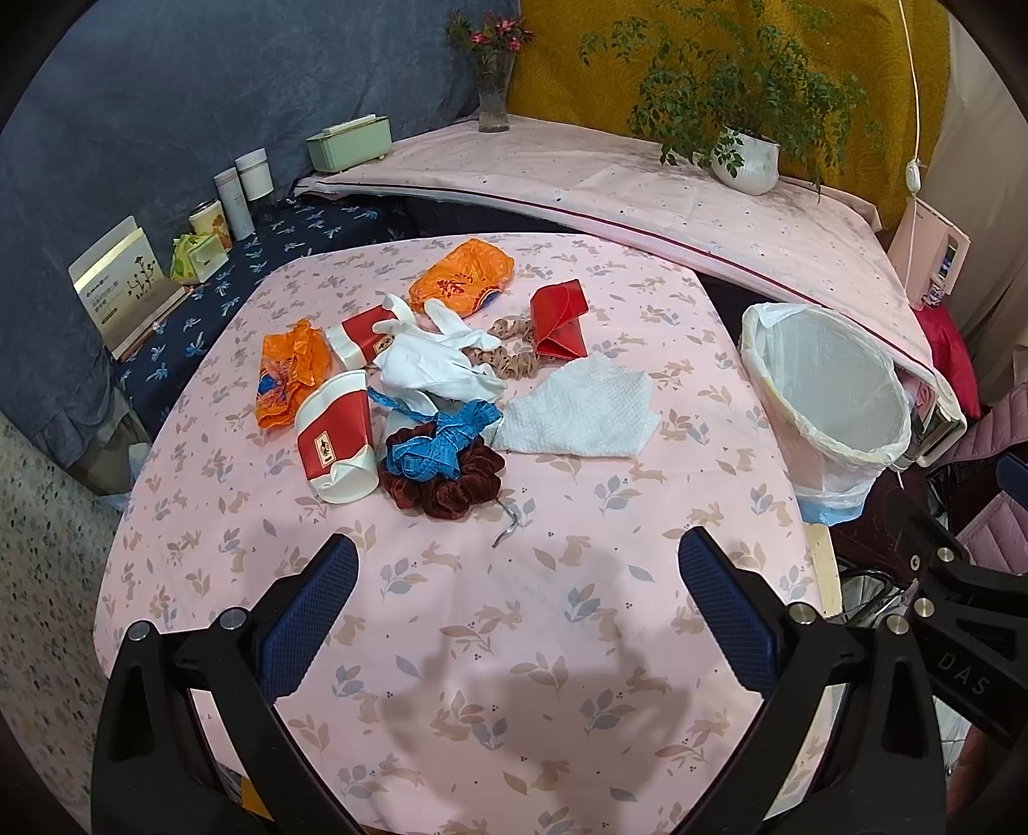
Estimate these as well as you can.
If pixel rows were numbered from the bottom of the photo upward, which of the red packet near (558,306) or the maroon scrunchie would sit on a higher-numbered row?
the red packet
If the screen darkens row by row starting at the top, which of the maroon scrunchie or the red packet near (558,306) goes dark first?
the red packet
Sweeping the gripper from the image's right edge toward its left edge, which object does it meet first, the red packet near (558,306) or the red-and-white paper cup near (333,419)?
the red packet
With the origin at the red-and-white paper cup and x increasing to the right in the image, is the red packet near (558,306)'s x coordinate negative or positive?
positive
